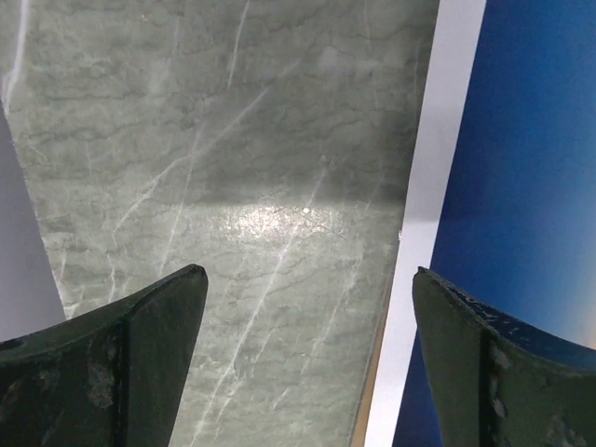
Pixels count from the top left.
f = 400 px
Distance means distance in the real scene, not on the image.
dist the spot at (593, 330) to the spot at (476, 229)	9 cm.
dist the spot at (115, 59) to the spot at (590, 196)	20 cm.
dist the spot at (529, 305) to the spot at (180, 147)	18 cm.
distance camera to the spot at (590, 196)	17 cm.
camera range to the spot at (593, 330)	19 cm.
